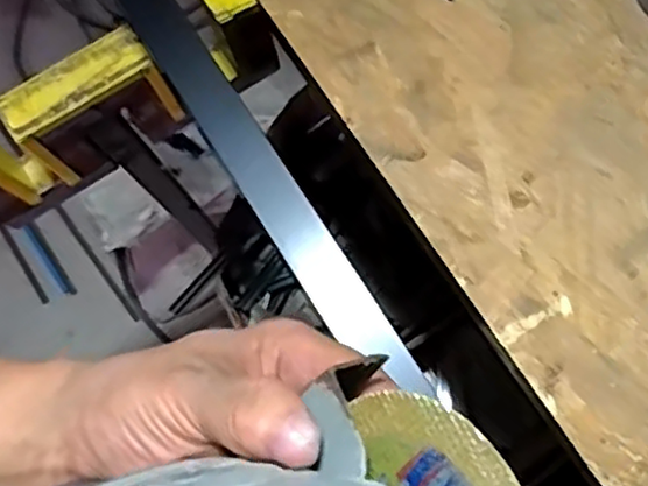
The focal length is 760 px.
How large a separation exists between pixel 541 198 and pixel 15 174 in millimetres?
448

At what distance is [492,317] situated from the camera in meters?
0.535

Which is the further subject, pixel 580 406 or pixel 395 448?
pixel 580 406

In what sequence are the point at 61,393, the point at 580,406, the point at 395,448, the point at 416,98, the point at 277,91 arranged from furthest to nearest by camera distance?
the point at 277,91, the point at 416,98, the point at 580,406, the point at 61,393, the point at 395,448

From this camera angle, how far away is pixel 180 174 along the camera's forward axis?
1.279 metres

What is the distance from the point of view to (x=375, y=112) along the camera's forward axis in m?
0.582

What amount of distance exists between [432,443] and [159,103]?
0.530 m

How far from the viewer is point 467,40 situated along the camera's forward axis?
1.954 ft

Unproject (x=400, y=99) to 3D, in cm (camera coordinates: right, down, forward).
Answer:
(6.0, -11.2, 58.3)

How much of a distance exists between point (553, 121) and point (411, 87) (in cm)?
11.4

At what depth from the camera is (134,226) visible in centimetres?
121.3

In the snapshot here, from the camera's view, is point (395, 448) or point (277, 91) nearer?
point (395, 448)

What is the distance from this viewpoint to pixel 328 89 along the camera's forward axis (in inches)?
23.18

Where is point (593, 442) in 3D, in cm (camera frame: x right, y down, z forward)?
(18.4, 13.6, 51.4)

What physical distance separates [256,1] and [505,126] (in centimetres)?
22.7

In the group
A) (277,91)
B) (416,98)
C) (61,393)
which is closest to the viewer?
(61,393)

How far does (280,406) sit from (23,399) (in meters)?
0.123

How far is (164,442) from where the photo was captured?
0.267 metres

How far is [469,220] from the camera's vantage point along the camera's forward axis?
558 mm

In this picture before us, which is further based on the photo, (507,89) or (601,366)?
(507,89)

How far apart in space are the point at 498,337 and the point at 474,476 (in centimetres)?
32.5

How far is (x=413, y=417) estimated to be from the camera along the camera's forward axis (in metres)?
0.233

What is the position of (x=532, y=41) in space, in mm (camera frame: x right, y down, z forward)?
(168, -163, 595)
